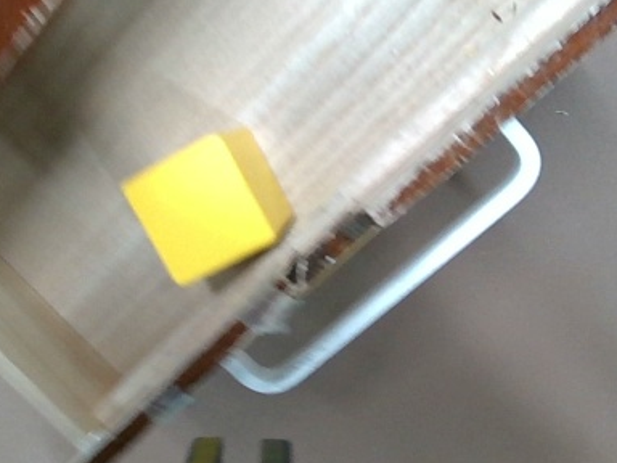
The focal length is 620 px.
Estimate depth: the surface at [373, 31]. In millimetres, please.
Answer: Approximately 275 mm.
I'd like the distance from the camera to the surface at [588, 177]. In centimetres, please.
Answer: 38.9 cm from the camera.
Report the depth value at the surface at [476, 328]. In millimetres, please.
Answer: The camera is 420 mm from the surface at [476, 328].
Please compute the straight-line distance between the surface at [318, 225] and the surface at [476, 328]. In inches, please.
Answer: Somewhere around 8.1 in.
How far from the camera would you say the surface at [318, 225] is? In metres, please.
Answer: That's 0.257 m.
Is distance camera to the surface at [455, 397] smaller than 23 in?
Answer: Yep.
